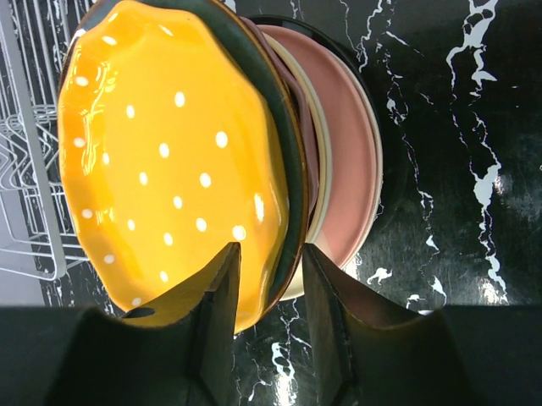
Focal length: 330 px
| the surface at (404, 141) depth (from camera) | 9.4 inches |
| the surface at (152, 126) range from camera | 7.5 inches |
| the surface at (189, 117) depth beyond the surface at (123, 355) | 5.1 inches |
